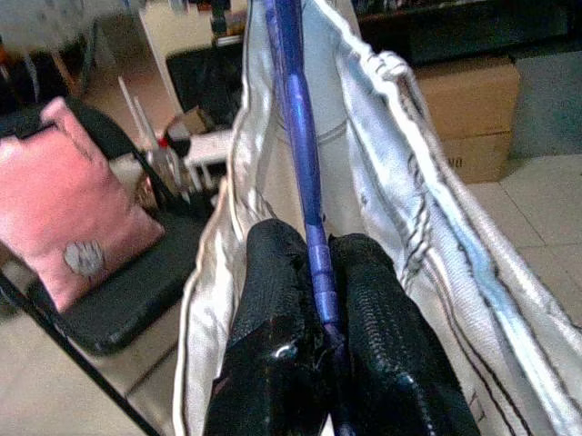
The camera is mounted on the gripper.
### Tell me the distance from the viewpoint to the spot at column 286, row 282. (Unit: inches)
It's roughly 2.8 in from the lens.

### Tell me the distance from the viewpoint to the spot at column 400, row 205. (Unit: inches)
It's roughly 6.1 in from the lens.

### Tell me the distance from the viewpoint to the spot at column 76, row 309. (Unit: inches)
It's roughly 31.6 in from the lens.

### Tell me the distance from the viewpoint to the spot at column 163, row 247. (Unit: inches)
It's roughly 35.7 in from the lens.

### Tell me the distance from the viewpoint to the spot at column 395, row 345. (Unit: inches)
It's roughly 2.3 in from the lens.

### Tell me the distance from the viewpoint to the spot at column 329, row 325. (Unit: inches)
It's roughly 2.6 in from the lens.

